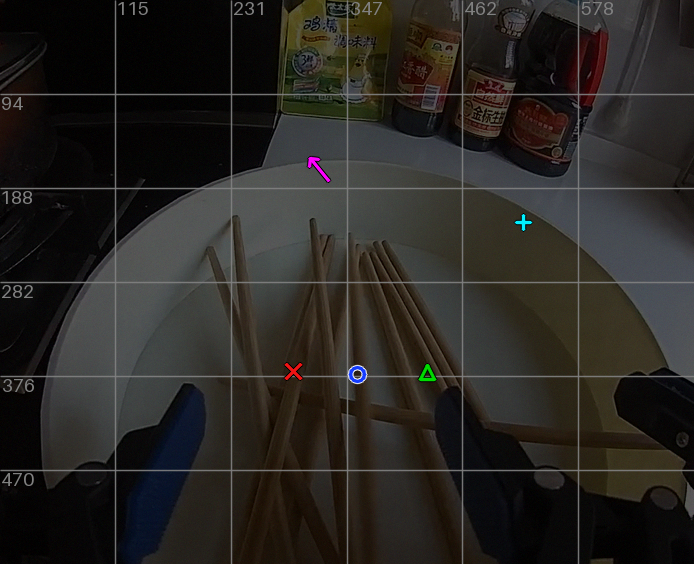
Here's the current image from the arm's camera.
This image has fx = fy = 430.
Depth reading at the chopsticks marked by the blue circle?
20.5 centimetres
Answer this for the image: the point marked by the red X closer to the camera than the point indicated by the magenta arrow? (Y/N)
Y
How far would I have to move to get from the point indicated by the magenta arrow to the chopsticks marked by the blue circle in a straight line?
27.8 centimetres
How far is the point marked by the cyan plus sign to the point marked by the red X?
16.9 centimetres
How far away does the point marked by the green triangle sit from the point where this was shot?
21.7 centimetres
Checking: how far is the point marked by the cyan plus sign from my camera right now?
25.3 centimetres
